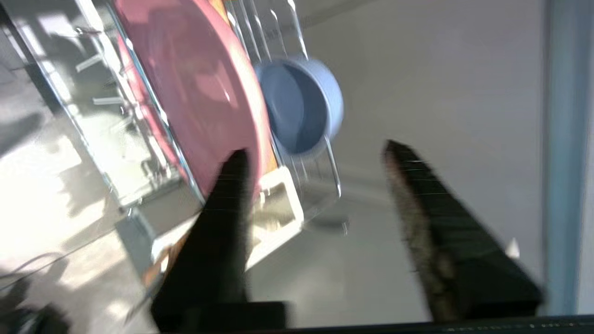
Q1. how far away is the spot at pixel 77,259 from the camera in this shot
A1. 715 mm

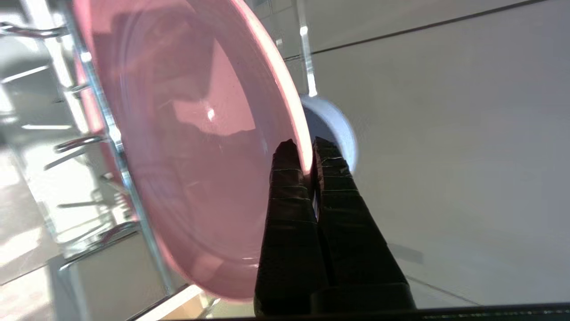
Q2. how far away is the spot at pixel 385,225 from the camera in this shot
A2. 381 mm

